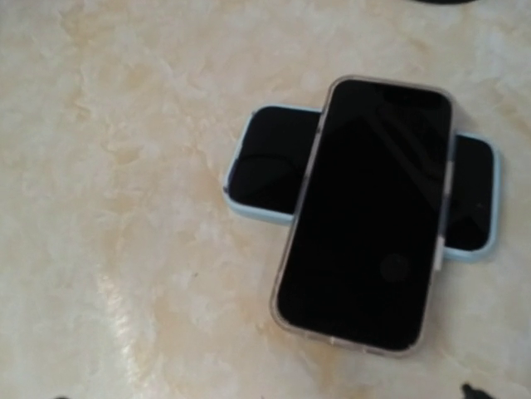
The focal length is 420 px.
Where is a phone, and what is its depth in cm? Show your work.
Position in the image: (362, 257)
Opposite edges: (300, 193), (443, 232)
Size in the image = √((443 - 300)² + (232 - 193)²) = 148 px
True size ≈ 7.5 cm
Distance from the camera = focal length · true size / size in the image = 420 · 7.5 / 148 = 21.3 cm
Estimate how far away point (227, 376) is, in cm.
20.5
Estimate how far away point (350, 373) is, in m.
0.196
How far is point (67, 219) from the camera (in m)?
0.264
